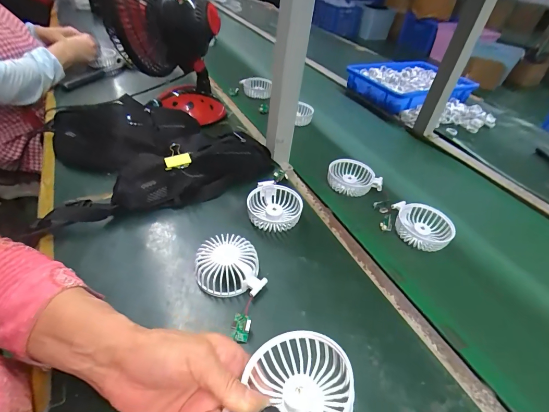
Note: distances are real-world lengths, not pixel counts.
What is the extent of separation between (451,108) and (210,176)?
0.719 meters

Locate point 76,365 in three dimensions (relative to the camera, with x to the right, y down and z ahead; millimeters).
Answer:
(-161, 129, 247)

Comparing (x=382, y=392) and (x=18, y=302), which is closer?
(x=18, y=302)

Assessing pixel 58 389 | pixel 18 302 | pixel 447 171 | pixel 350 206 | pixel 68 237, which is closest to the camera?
pixel 18 302

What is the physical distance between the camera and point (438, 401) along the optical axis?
1.068ft

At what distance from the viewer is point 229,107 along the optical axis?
79.9 centimetres

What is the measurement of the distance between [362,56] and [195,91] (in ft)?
3.803

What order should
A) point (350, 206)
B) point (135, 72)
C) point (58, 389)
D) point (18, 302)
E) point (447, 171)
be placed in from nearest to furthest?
point (18, 302)
point (58, 389)
point (350, 206)
point (447, 171)
point (135, 72)

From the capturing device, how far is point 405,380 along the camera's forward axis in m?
0.336

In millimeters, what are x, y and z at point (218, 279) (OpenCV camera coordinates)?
(-74, 96, 397)

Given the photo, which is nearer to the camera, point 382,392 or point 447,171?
point 382,392

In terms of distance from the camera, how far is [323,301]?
0.406 m

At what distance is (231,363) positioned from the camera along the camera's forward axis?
0.252m

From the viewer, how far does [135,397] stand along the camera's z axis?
0.228 m

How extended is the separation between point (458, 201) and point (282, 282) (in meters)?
0.465

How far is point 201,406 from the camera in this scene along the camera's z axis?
239 mm

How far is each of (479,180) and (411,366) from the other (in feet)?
1.504

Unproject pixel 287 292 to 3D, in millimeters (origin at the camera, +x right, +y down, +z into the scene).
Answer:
(17, 118, 413)

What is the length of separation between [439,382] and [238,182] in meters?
0.408

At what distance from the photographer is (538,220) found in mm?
583

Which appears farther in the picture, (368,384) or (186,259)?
(186,259)

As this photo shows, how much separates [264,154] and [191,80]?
49.0cm

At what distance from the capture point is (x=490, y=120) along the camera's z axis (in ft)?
2.822
